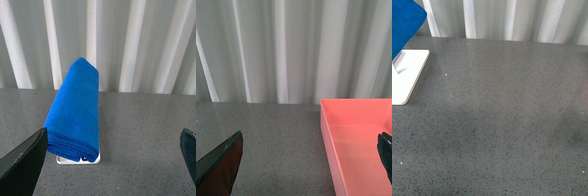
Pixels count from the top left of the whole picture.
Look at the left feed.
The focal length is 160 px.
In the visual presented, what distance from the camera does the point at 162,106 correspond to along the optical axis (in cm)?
63.7

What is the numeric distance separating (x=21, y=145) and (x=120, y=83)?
2.142 feet

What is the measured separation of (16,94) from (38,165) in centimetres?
64.9

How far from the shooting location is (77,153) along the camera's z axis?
0.263 metres

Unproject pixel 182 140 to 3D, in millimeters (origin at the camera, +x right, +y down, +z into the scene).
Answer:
(52, 26, 98)

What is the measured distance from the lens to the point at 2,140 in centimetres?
44.8

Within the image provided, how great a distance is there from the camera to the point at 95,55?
0.622 meters

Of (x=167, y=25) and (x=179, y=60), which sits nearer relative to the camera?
(x=167, y=25)

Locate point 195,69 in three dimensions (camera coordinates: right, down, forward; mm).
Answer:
(412, -121, 684)

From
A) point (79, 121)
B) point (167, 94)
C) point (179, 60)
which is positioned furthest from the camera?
point (167, 94)

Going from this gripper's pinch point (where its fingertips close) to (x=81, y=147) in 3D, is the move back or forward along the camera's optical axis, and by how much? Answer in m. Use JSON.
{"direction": "forward", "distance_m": 0.157}

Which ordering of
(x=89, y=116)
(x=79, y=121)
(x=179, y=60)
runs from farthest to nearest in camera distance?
(x=179, y=60) > (x=89, y=116) > (x=79, y=121)

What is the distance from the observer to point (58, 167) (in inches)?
15.00

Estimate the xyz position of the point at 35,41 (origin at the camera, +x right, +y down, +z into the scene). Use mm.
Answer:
(-243, -220, 633)

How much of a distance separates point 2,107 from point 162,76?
0.642 metres

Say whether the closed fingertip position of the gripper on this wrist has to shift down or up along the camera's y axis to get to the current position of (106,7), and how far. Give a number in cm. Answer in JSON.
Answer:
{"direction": "up", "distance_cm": 32.3}

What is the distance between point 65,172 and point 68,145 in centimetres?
16.1

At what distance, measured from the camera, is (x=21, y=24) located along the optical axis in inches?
22.80

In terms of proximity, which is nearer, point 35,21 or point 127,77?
point 35,21

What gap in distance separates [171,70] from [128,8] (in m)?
0.291

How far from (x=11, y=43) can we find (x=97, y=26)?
12.66 inches

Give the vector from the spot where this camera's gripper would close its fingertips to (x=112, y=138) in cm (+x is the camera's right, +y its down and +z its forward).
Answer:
(3.3, 9.5, 37.0)

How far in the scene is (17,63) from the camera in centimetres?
64.5

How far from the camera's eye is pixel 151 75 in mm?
717

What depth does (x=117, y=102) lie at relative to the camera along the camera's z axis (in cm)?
64.5

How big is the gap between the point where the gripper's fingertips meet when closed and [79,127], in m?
0.188

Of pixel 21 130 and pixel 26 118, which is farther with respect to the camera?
pixel 26 118
